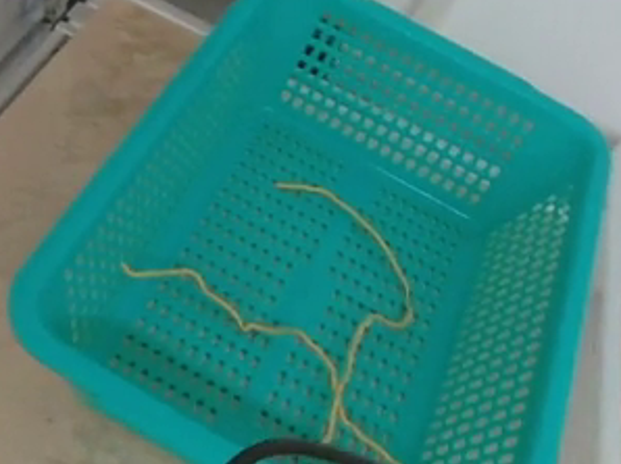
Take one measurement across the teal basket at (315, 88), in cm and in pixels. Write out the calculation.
Real span ≈ 26.1 cm
Opposite edges: (122, 147), (569, 383)
Span in pixels = √((569 - 122)² + (383 - 147)²) = 505 px
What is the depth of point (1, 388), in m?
0.447
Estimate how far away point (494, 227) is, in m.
0.582
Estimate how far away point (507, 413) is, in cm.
42.5
